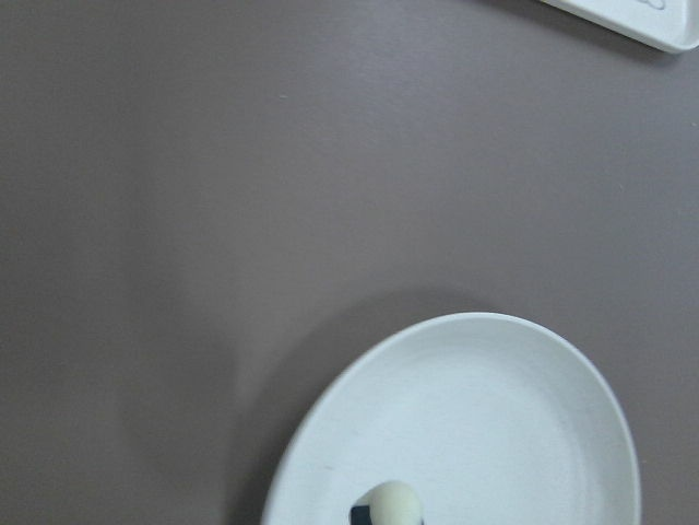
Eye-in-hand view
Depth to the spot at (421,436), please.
246 millimeters
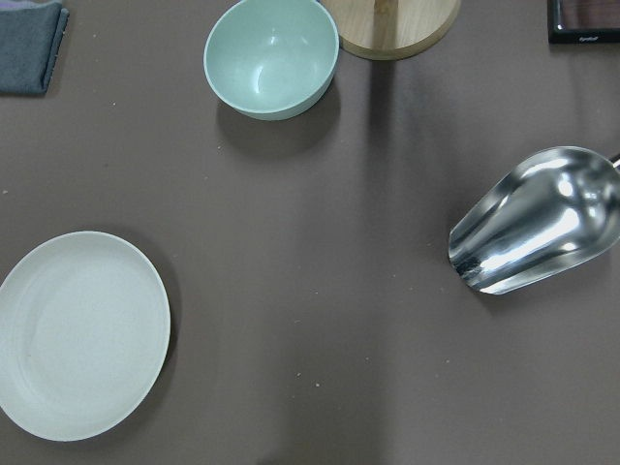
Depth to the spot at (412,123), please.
447 millimeters
